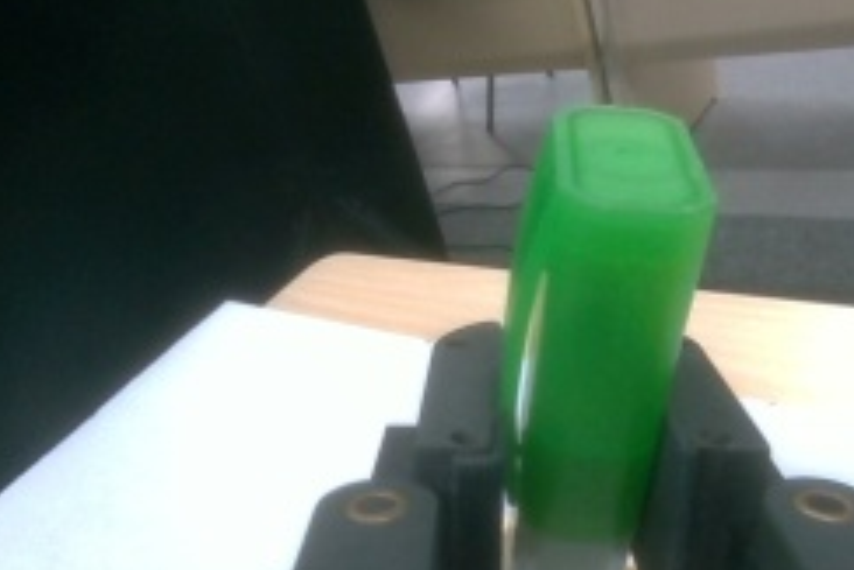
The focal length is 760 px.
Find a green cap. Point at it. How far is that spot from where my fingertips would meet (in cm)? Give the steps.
Where the fingertips would meet: at (552, 376), depth ≈ 11.2 cm
Green cap: at (621, 208), depth ≈ 7.1 cm
Forward = object depth − fingertip depth = 7.1 − 11.2 = -4.1 cm
Right of the fingertips ≈ 0.3 cm
Down from the fingertips ≈ -1.8 cm
Straight-line distance = √(forward² + right² + down²) = √((-4.1)² + 0.3² + (-1.8)²) = 4.5 cm
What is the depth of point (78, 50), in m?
1.168
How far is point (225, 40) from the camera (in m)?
1.349
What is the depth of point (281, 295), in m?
0.580
